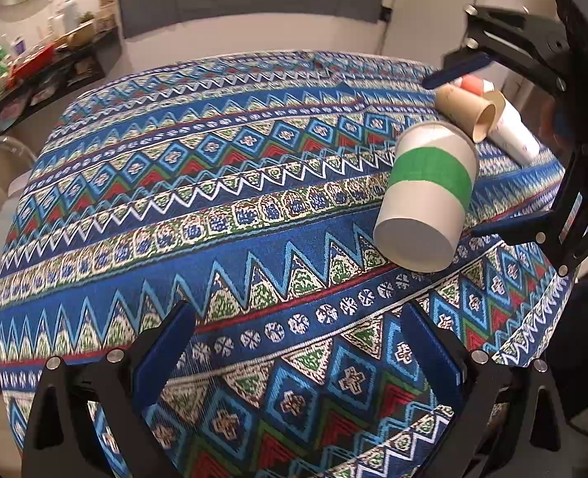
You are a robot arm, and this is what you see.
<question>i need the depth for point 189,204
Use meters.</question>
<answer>Around 0.174 meters.</answer>
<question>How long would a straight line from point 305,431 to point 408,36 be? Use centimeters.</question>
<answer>Around 140.9 centimeters.</answer>
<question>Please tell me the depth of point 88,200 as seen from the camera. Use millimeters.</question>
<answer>Around 166 millimeters.</answer>
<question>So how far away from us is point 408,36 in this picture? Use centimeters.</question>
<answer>Around 83.9 centimeters.</answer>
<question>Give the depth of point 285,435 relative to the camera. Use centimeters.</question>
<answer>Around 10.2 centimeters.</answer>
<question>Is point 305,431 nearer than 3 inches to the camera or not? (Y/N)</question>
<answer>N.</answer>
